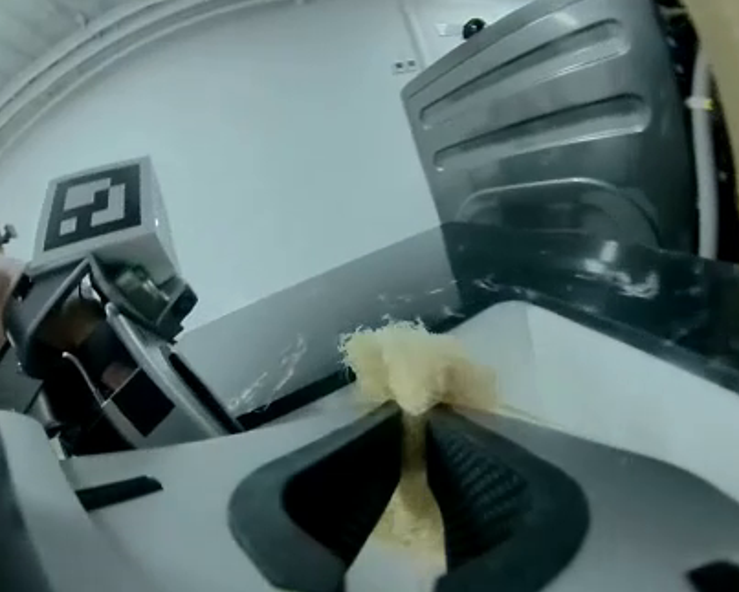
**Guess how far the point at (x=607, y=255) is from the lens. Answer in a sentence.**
The range from the camera to the point at (x=607, y=255) is 7.2 in.

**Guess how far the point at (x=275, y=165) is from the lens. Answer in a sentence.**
The range from the camera to the point at (x=275, y=165) is 72.6 in.

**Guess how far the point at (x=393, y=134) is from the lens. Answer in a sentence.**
The range from the camera to the point at (x=393, y=134) is 74.6 in.

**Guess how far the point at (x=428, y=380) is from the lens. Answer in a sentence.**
The range from the camera to the point at (x=428, y=380) is 4.2 in.

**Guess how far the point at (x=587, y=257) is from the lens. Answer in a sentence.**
The range from the camera to the point at (x=587, y=257) is 7.6 in.

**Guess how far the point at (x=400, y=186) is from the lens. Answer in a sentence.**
The range from the camera to the point at (x=400, y=186) is 78.7 in.

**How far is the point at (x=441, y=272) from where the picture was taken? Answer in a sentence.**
The point at (x=441, y=272) lies at roughly 11.1 in from the camera.

